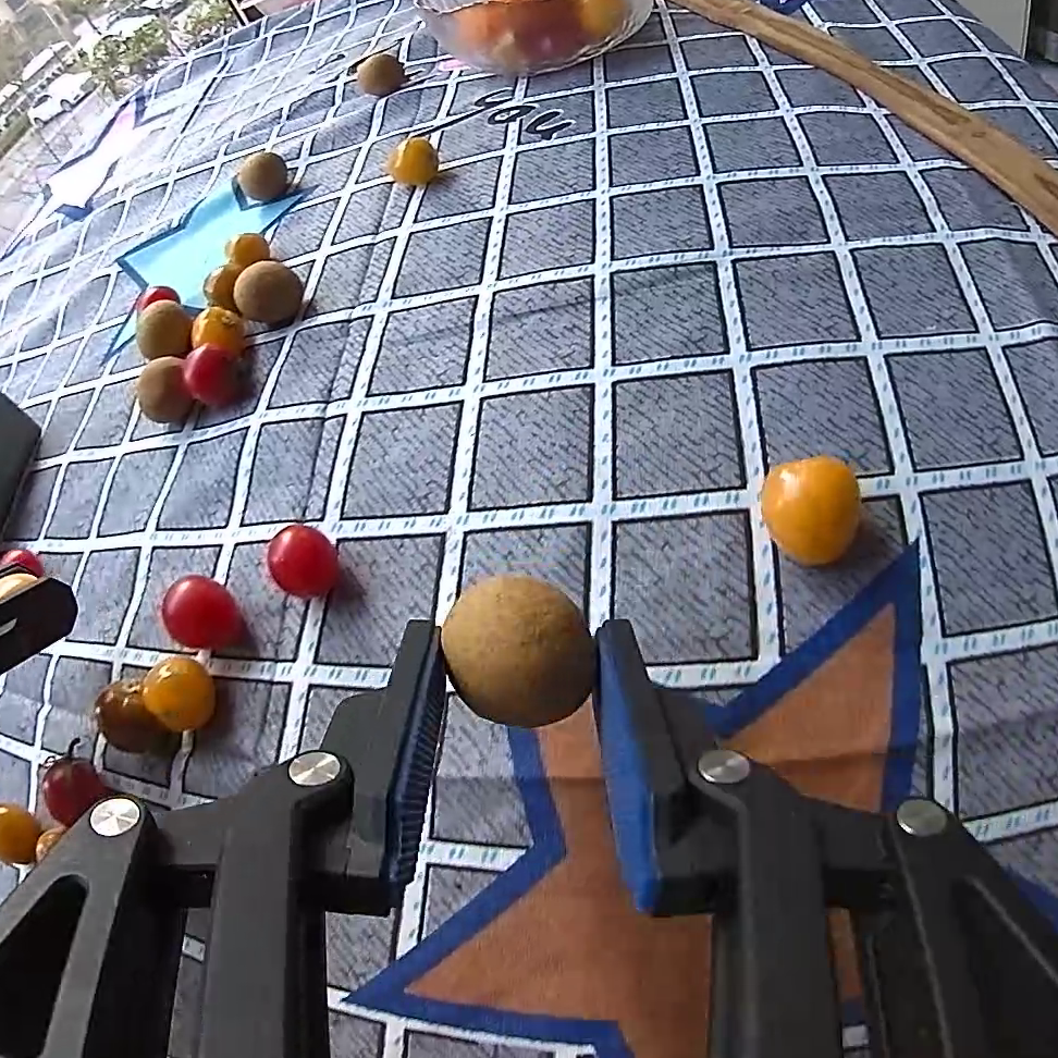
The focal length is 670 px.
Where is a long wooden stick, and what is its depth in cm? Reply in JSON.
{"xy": [1006, 160], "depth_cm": 17.7}
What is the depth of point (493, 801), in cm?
14.0
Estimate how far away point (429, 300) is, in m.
0.228
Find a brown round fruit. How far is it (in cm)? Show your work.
Location: (521, 656)
Edge pixels: (449, 673), (586, 628)
Size in the image = sqrt((586 - 449)^2 + (673 - 628)^2) = 144 px
True size ≈ 2.4 cm
Distance = focal length * true size / size in the image = 670 * 2.4 / 144 = 11.2 cm
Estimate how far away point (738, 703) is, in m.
0.136
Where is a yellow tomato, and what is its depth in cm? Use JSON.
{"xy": [806, 500], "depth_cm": 13.6}
